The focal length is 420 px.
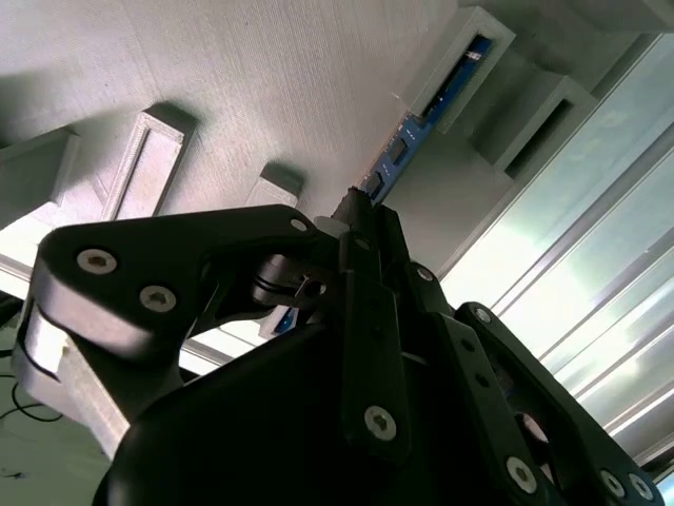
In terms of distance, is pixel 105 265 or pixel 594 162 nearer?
pixel 105 265

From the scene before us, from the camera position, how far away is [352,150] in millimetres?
164

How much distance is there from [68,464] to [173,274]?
181.7 centimetres

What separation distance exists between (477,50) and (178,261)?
0.11 m

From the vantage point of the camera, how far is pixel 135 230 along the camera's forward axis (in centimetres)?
8.3

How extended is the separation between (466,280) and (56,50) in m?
0.19

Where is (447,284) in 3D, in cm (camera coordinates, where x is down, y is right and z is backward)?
(1.7, 5.4, -20.1)

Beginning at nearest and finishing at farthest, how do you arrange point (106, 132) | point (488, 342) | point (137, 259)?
1. point (137, 259)
2. point (488, 342)
3. point (106, 132)

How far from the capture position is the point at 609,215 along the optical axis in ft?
0.60

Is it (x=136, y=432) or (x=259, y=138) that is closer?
(x=136, y=432)

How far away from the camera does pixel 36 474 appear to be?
1.48 m

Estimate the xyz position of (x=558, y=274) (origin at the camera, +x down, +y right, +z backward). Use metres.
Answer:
(0.012, 0.107, -0.199)

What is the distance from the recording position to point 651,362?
0.737ft

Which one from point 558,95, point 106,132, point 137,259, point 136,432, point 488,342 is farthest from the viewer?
point 106,132

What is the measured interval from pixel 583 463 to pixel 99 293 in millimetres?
94

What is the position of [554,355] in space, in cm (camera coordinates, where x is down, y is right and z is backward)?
(5.7, 11.8, -22.4)

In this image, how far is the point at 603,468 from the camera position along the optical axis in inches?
3.13

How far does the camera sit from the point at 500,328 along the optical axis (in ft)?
0.38

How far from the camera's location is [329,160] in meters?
0.17

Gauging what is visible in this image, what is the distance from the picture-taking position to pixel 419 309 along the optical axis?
10.6cm

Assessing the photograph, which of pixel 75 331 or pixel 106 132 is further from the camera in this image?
pixel 106 132

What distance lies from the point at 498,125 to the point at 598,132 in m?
0.05

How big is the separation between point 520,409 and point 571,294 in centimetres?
13.1
